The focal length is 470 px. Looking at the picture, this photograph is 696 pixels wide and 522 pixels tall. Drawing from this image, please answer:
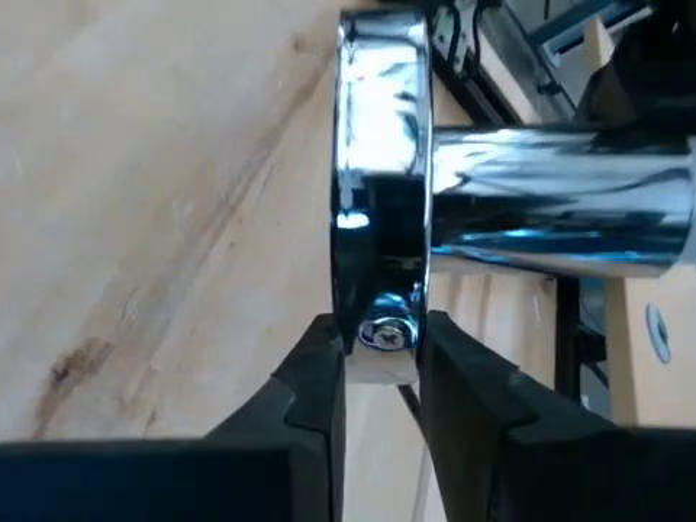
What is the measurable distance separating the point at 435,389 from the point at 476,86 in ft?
1.761

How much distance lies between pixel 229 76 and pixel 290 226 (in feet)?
0.360

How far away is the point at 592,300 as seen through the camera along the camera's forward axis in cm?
58.5

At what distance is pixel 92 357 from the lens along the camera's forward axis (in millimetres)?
210

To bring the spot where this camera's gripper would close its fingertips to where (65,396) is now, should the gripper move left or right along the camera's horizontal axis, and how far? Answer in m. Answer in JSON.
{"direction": "left", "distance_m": 0.129}

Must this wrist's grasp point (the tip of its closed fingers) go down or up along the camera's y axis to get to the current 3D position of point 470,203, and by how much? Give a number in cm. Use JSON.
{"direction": "up", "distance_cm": 3.2}

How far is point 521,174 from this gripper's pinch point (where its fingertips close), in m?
0.051

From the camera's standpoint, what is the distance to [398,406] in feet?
1.130

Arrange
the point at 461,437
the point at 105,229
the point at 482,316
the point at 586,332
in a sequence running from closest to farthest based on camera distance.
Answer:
1. the point at 461,437
2. the point at 105,229
3. the point at 482,316
4. the point at 586,332

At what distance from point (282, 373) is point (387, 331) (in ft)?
0.096

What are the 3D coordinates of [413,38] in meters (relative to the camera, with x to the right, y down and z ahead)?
(0.014, -0.046, 0.097)

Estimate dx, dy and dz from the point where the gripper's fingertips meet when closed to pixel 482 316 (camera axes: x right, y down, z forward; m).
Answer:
(0.124, 0.036, 0.353)

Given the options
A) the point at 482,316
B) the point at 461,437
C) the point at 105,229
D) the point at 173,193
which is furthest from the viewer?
the point at 482,316

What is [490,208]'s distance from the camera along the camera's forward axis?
112 millimetres

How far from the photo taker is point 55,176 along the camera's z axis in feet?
0.717

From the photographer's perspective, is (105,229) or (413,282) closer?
(413,282)

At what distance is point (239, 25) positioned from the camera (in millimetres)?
332

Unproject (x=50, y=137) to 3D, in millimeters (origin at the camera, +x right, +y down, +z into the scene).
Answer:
(-145, -60, 221)

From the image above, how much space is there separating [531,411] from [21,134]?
0.244m

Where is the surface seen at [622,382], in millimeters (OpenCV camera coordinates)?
(295, 130, 512)

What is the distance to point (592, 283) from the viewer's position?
0.598m

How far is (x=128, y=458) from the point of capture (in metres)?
0.034

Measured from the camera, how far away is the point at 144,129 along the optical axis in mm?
258

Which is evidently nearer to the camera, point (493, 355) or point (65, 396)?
point (493, 355)

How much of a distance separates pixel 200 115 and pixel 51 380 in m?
0.172

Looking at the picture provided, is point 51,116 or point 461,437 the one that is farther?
point 51,116

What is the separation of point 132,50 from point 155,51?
0.048ft
